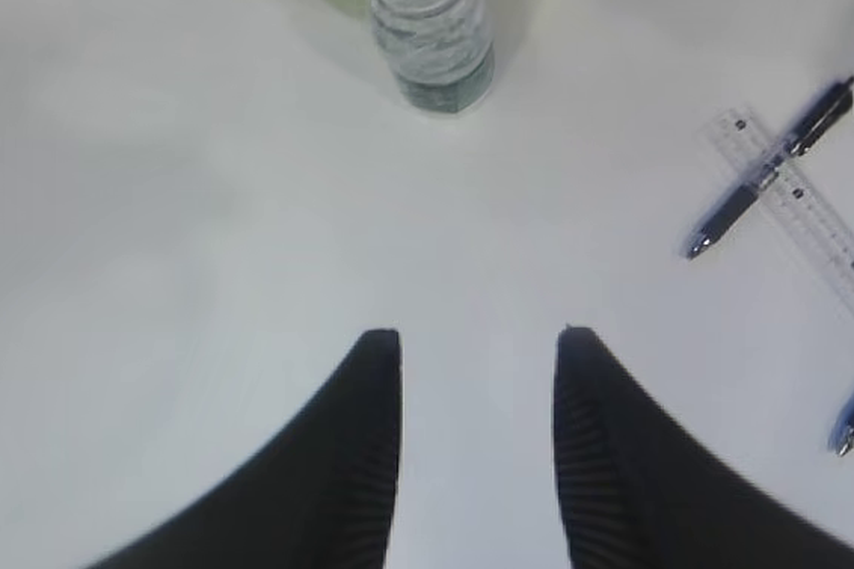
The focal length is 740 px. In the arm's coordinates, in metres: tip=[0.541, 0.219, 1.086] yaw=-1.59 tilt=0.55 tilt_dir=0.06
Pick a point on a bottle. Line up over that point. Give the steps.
Bottle: at (429, 18)
Where the gripper would land: (495, 339)
Error right in the picture: about -0.028 m
Error up in the picture: about 0.139 m
Picture right, in the arm's axes = (cos(yaw), sin(yaw)) = (cos(-1.59), sin(-1.59)) = (-0.019, -1.000)
Picture up, in the arm's axes = (-sin(yaw), cos(yaw)) = (1.000, -0.019)
Move = error right * picture right + error up * picture up = -0.028 * (-0.019, -1.000) + 0.139 * (1.000, -0.019) = (0.140, 0.025) m
Goal = tip + move = (0.541, 0.219) + (0.140, 0.025) = (0.681, 0.244) m
Length of the move = sqrt(0.140^2 + 0.025^2) = 0.142 m
Lined up before the move (within 0.02 m)? 0.142 >= 0.02, so no
